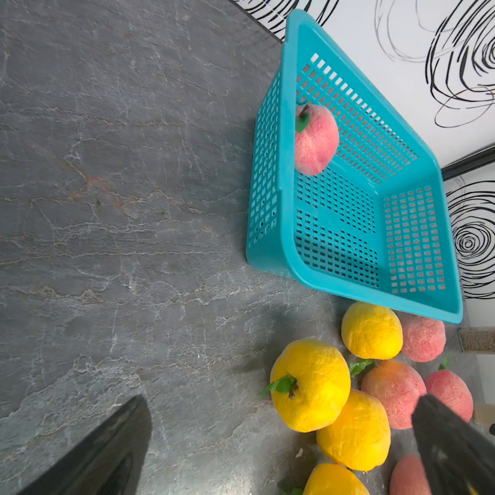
Question: Reading the camera's view from left to right, is the gripper reached after the green leaf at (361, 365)?
Answer: no

Question: If the gripper was sweeping rightward in the camera view to line up with the green leaf and stopped now, which describes its error, overshot or stopped short?
Answer: stopped short

Question: Moving sideways, through which edge could the teal-blue perforated plastic basket at (350, 229) leave the frame after the shorter trip: left or right?
Answer: right

